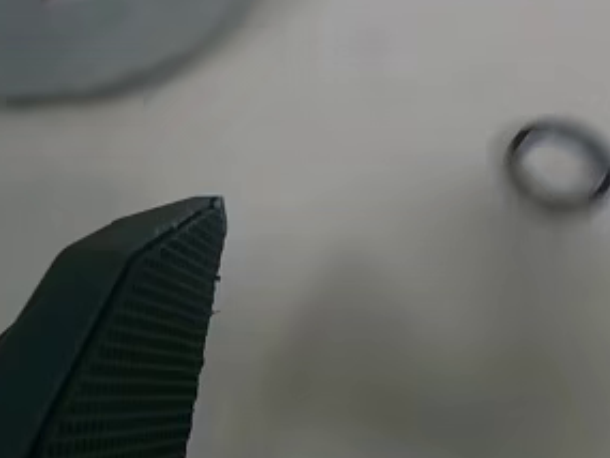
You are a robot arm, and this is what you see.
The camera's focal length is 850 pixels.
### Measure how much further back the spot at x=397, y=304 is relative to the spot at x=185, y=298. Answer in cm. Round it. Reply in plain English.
The spot at x=397, y=304 is farther by 4cm.

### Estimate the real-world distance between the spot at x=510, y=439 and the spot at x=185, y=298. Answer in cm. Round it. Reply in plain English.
Estimated: 5cm.

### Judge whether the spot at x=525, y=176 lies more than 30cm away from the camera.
Nope

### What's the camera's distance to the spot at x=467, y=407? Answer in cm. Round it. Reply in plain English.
Estimated at 12cm.

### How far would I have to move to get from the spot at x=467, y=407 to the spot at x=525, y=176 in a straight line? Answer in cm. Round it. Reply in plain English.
Looks like 4cm.

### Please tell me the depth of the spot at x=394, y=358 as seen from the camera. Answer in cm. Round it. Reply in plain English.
About 12cm from the camera.

